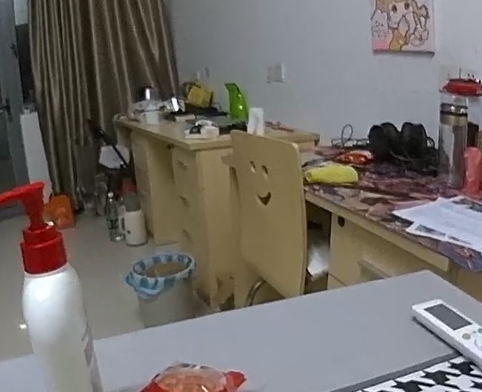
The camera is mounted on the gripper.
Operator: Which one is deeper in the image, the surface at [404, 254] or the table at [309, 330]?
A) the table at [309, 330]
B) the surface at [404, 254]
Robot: B
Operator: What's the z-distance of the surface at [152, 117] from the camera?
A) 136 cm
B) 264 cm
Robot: B
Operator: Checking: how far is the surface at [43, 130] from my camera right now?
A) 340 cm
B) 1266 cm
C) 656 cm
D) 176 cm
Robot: A
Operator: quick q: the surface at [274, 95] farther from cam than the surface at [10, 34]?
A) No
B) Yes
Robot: A
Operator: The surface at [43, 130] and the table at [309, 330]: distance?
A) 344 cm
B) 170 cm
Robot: A
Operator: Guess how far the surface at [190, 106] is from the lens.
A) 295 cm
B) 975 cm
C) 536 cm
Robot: A
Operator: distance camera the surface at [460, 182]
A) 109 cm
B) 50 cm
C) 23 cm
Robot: A
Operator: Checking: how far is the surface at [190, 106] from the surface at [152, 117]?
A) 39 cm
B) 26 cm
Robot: A
